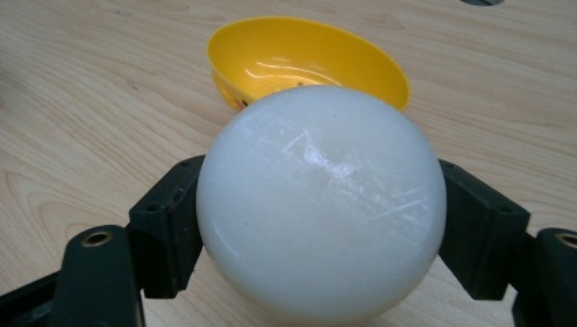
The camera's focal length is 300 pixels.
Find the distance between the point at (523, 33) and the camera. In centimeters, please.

Its depth is about 25.5 cm.

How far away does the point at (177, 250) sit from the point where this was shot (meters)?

About 0.071 m from the camera.

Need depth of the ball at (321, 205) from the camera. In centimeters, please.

It's about 6.7 cm away.

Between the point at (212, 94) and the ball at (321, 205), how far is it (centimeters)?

Straight line: 19.5 cm.

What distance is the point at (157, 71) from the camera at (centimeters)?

The depth is 25.9 cm.

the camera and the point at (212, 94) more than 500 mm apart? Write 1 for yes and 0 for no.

0

